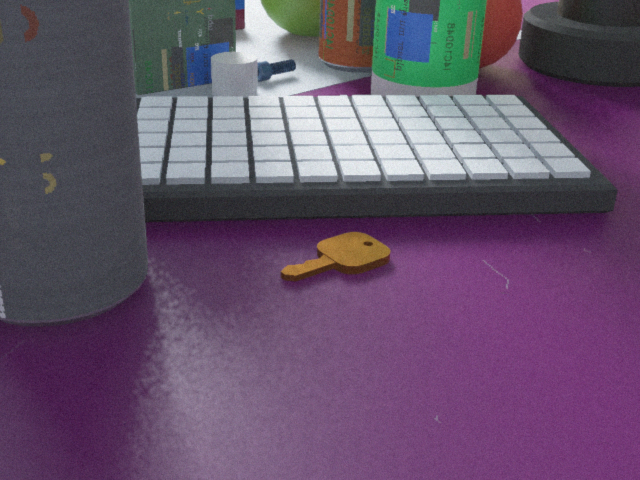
Range to pixel (495,361), in centimeters?
27.4 cm.
Range to the cap at (234,74), in centimeters?
49.8 cm.
Range to the keyboard at (358,158), in centimeters?
38.2 cm.
